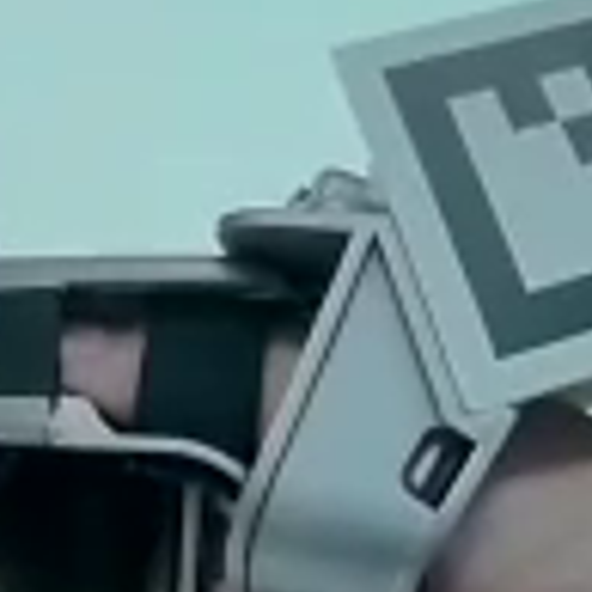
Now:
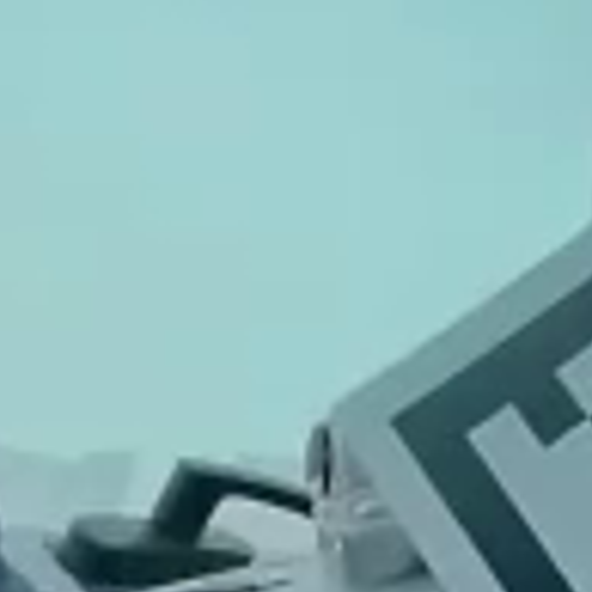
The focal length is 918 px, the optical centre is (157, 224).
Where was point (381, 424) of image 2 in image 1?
moved
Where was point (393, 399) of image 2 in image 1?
moved
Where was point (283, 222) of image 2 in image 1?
hidden
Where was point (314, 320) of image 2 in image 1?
hidden
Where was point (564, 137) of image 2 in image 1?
out of view
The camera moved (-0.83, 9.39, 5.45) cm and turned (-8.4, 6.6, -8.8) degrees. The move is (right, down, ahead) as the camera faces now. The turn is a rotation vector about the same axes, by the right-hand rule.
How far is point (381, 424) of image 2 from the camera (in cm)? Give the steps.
Match in image 1: it moved, so can't triangulate
Depth ≈ 13.5 cm
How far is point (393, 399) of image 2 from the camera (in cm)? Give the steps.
Match in image 1: it moved, so can't triangulate
Depth ≈ 13.6 cm
